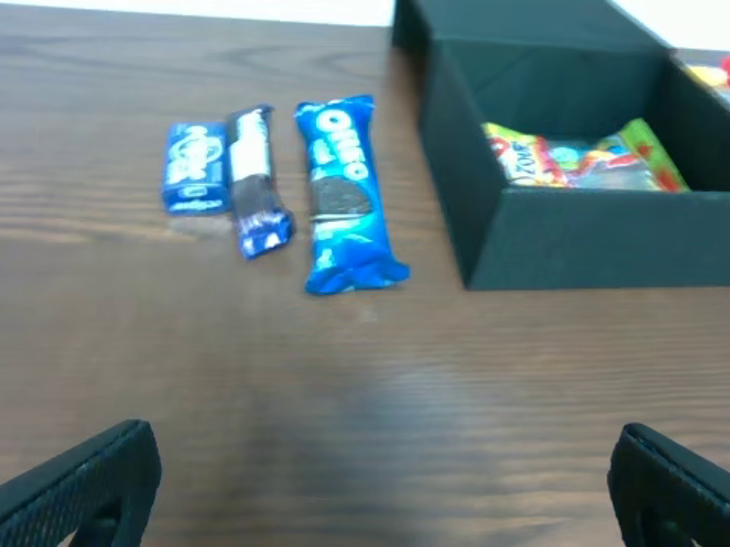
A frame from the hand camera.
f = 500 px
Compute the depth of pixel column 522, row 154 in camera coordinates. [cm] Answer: About 36.7 centimetres.
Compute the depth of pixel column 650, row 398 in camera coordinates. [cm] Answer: About 26.0 centimetres.
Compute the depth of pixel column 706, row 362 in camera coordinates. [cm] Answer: About 27.9 centimetres.
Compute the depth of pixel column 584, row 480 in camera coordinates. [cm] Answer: About 22.7 centimetres.
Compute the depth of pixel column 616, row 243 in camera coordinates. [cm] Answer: About 27.7 centimetres.
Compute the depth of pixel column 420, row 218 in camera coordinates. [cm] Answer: About 34.2 centimetres.
